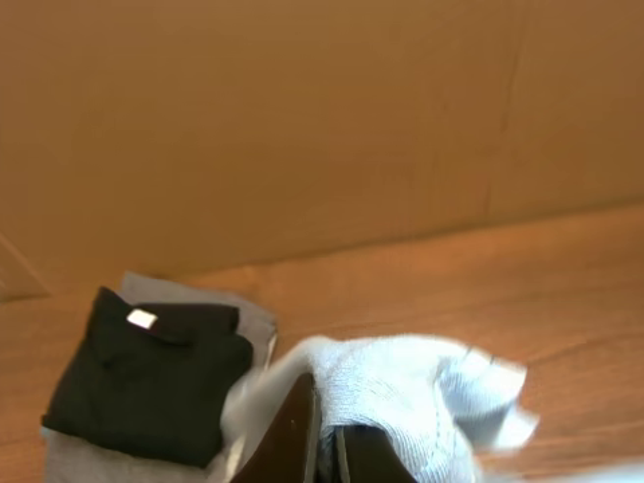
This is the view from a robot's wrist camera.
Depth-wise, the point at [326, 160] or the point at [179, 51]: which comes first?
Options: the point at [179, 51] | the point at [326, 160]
the point at [179, 51]
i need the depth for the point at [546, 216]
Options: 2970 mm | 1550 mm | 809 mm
809 mm
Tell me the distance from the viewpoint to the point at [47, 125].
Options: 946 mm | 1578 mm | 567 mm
567 mm
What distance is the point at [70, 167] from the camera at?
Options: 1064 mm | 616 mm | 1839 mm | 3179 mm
616 mm
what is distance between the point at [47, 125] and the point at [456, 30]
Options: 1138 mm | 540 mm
540 mm
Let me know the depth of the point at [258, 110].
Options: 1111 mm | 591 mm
591 mm
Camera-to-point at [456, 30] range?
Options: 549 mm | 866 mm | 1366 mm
549 mm
